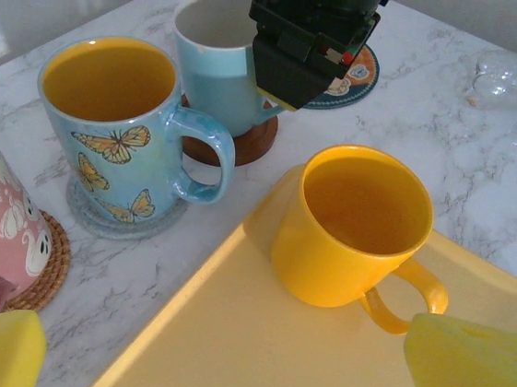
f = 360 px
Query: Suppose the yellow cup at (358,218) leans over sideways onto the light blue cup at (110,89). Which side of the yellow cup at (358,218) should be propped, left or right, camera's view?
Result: left
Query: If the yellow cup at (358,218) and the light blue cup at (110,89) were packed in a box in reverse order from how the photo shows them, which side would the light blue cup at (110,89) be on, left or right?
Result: right
